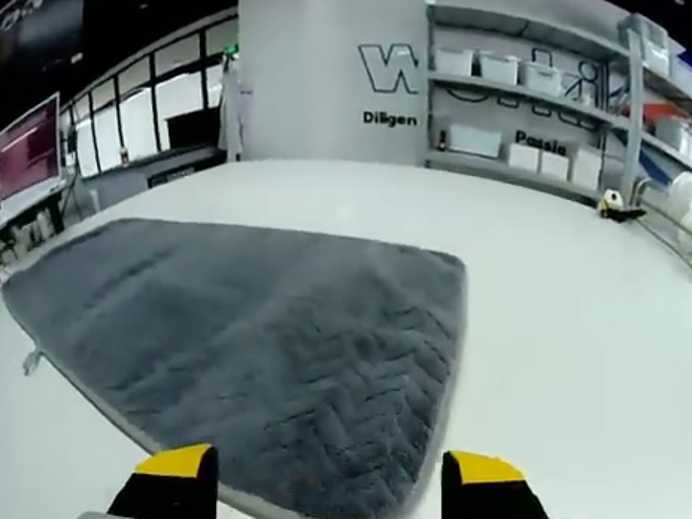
From the spot at pixel (284, 497), how far is the spot at pixel (222, 46) (inches)? Answer: It comes to 169.3 inches.
Which would the camera see as farther away: the spot at pixel (561, 175) or the spot at pixel (284, 497)? Answer: The spot at pixel (561, 175), it's more distant.
I want the one farther from the camera, the spot at pixel (260, 349) or the spot at pixel (546, 175). Answer: The more distant is the spot at pixel (546, 175).
